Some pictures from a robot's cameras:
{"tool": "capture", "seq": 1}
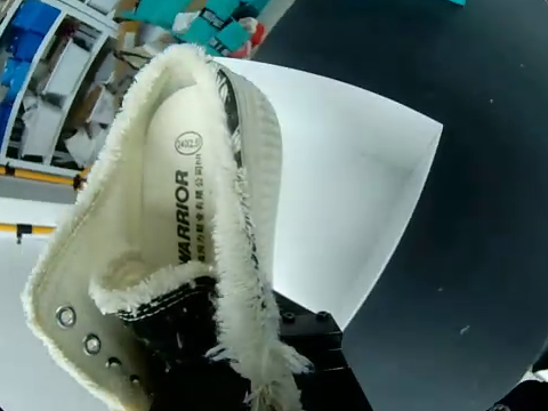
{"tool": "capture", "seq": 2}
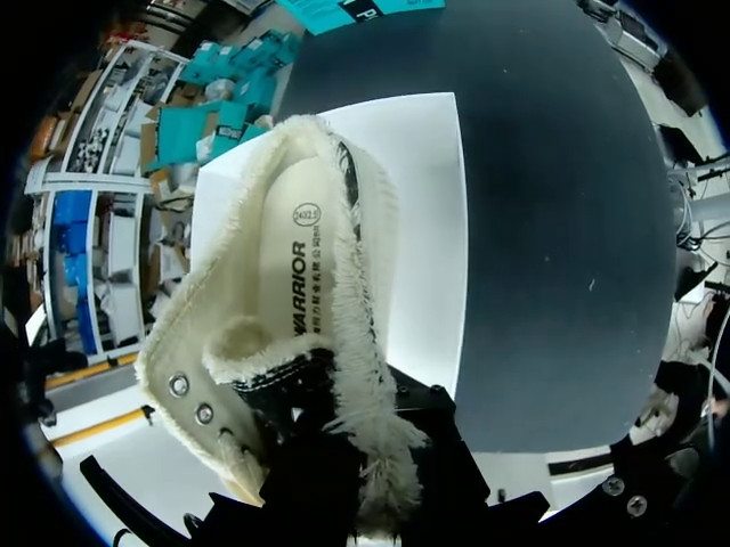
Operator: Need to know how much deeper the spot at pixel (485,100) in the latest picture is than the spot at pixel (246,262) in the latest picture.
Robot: 5.1 inches
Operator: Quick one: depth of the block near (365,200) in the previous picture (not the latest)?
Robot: 11.0 inches
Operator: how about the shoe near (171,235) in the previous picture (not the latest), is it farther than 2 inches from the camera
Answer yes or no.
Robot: yes
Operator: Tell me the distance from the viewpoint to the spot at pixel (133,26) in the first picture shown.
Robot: 43.7 inches
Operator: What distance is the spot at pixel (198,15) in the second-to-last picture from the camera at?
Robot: 34.0 inches
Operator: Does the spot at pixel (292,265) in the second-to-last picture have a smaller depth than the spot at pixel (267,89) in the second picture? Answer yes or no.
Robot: yes
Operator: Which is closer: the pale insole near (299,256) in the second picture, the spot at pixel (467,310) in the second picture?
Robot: the pale insole near (299,256) in the second picture
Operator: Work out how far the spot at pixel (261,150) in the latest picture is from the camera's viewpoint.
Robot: 3.6 inches
